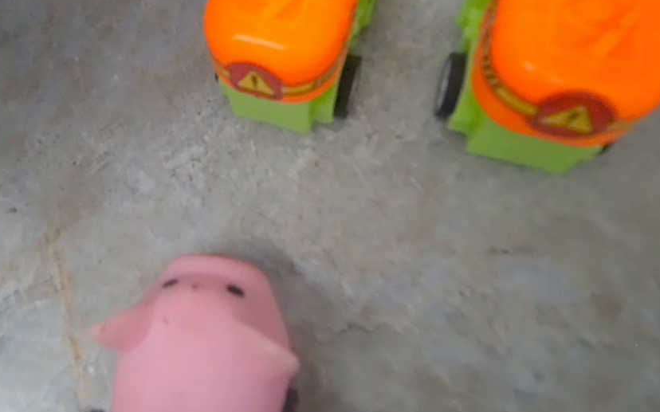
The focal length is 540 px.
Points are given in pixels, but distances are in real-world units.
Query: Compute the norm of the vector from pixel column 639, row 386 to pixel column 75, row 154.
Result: Roughly 11.8 cm.
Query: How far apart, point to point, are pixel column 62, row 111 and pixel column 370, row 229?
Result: They're about 7.7 cm apart.
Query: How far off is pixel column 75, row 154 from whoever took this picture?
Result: Estimated at 11.7 cm.
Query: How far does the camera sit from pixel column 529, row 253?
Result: I'd estimate 11.8 cm.
